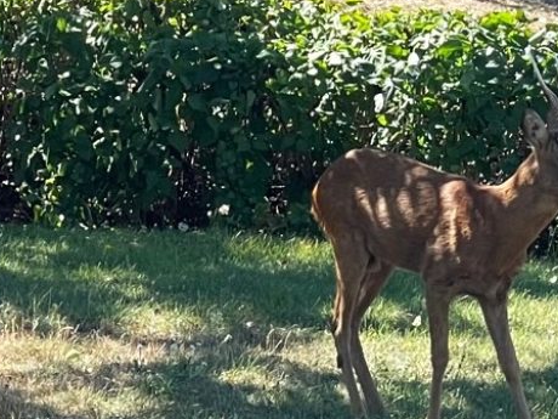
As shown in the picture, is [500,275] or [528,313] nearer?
[500,275]

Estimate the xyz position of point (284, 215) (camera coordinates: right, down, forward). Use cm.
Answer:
(3, 4, 1084)

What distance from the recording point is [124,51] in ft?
34.7

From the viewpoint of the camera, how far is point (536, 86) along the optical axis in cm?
993

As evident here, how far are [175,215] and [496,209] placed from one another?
4270 mm

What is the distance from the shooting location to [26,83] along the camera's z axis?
10739 millimetres

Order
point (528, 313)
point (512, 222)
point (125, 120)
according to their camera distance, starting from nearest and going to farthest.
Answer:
point (512, 222) → point (528, 313) → point (125, 120)

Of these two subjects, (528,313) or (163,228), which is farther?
(163,228)

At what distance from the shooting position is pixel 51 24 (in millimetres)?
10624

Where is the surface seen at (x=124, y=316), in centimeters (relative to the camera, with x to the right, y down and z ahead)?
(-79, 55, 870)

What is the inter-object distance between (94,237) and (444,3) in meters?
8.59

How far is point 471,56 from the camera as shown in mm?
10015

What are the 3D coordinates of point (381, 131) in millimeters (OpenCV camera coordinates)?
(634, -480, 10493)

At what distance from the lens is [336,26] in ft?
35.3

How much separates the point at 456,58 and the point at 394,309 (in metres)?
1.81

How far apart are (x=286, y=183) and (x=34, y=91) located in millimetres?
1702

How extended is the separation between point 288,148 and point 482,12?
7.49 meters

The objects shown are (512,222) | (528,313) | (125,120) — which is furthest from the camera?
(125,120)

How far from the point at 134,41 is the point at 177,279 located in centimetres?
197

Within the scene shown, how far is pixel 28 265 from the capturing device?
31.5ft

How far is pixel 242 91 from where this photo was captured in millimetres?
10508

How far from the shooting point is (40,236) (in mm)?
10301

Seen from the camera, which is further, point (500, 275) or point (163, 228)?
point (163, 228)
